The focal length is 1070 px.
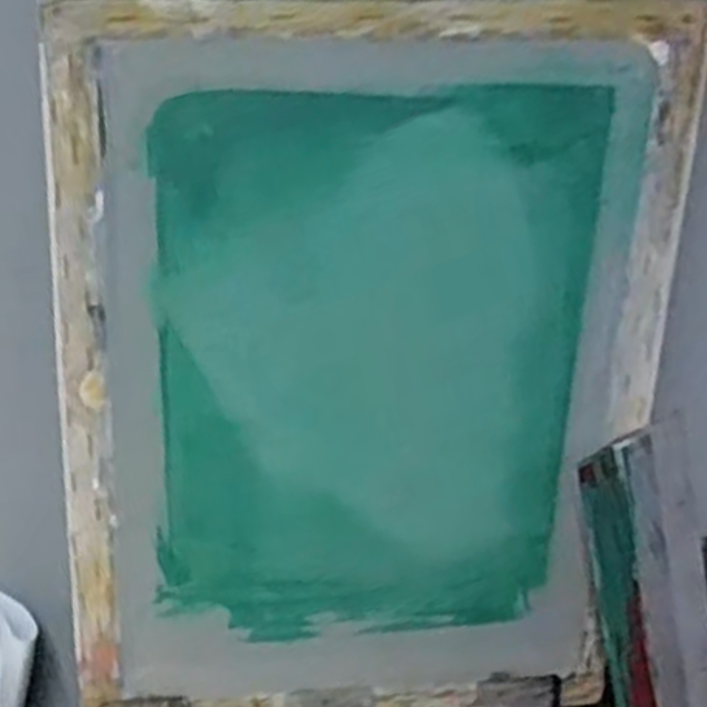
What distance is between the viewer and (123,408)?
627 mm

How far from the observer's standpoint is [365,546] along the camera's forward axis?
2.203 feet

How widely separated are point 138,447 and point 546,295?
260 mm

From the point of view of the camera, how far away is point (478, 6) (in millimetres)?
598

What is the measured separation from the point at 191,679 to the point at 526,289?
1.084ft

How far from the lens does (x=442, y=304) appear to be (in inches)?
25.52

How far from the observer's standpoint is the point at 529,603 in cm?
71.1

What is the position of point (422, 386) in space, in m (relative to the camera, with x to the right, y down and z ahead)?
(0.042, 0.021, 0.657)

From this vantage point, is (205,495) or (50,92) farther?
(205,495)

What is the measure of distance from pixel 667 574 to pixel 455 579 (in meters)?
0.135

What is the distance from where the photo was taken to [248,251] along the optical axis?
615 millimetres

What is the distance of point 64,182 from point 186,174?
66 millimetres

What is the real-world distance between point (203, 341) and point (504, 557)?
0.236 meters

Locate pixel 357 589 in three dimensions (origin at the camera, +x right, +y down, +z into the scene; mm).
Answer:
(3, 155, 685)

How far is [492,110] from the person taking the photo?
2.012 feet

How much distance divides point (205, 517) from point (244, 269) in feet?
0.510

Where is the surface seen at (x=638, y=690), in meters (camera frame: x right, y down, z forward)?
(0.183, 0.216, 0.669)

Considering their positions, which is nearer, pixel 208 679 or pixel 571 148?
pixel 571 148

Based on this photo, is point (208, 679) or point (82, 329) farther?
point (208, 679)

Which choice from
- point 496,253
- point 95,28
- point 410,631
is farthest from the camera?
point 410,631

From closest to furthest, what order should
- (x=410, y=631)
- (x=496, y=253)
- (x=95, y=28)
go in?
1. (x=95, y=28)
2. (x=496, y=253)
3. (x=410, y=631)

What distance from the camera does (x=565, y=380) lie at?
66.4 centimetres

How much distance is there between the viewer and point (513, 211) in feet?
2.082
